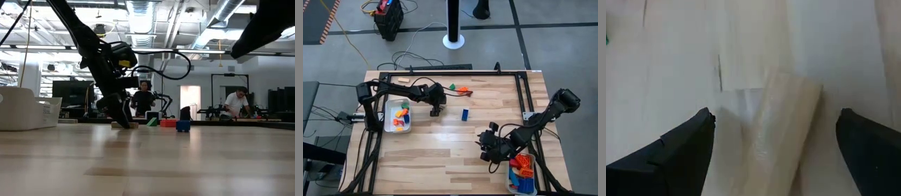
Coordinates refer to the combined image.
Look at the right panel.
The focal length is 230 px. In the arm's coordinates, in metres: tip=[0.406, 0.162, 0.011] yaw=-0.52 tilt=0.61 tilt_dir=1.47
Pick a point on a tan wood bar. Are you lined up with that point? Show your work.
Tan wood bar: at (781, 137)
Going straight down, the gripper lands at: (774, 121)
Offset right in the picture ≈ 0.005 m
Offset up in the picture ≈ -0.007 m
Picture right, in the arm's axes = (cos(yaw), sin(yaw)) = (cos(-0.52), sin(-0.52)) = (0.868, -0.497)
Picture up, in the arm's axes = (-sin(yaw), cos(yaw)) = (0.497, 0.868)
Move = offset right * picture right + offset up * picture up = 0.005 * (0.868, -0.497) + (-0.007) * (0.497, 0.868) = (0.001, -0.009) m
New position = tip + move = (0.406, 0.162) + (0.001, -0.009) = (0.407, 0.153) m
Distance to move = sqrt(0.001^2 + (-0.009)^2) = 0.009 m
Lined up (within 0.02 m)? 0.009 < 0.02, so yes
